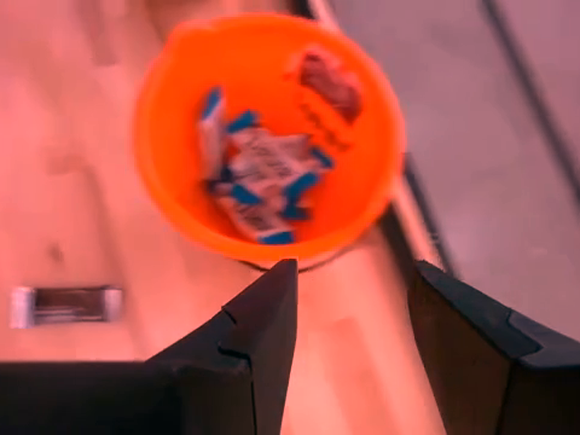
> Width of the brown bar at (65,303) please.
approx. 0.029 m
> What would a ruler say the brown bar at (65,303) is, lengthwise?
approx. 0.087 m
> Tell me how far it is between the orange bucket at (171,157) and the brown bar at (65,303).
approx. 0.160 m
